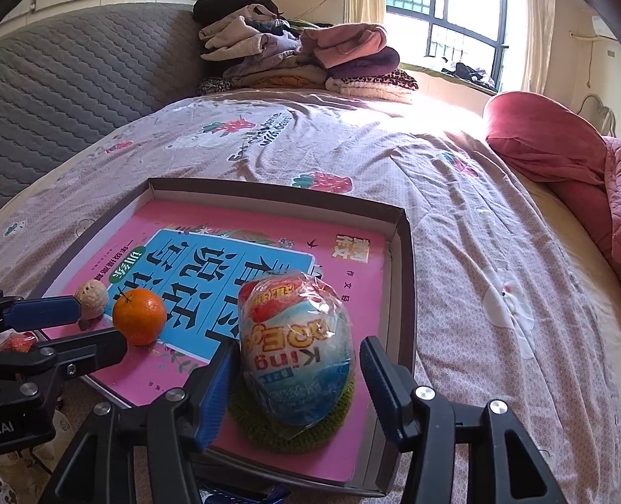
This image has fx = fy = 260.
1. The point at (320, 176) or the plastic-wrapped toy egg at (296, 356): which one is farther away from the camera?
the point at (320, 176)
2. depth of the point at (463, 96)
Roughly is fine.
195 cm
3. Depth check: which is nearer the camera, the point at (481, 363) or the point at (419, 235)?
the point at (481, 363)
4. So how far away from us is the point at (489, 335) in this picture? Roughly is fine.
17 cm
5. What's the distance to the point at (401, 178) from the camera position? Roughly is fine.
35 cm
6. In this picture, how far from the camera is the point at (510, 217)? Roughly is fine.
30 cm
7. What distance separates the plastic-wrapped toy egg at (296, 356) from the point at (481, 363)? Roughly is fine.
15 cm
